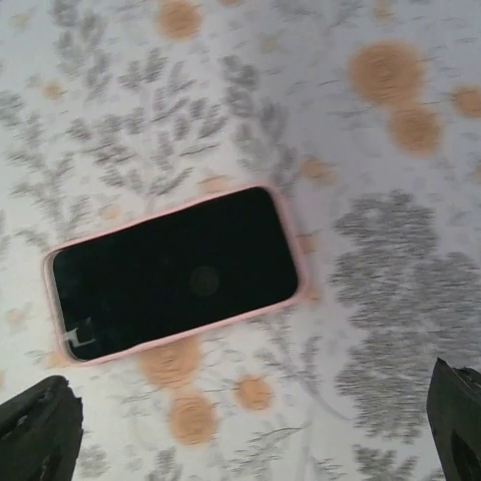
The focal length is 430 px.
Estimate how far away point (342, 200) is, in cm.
26.3
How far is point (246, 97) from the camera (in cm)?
27.8
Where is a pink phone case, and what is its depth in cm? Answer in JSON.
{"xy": [250, 185], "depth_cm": 26.9}
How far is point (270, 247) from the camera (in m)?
0.251
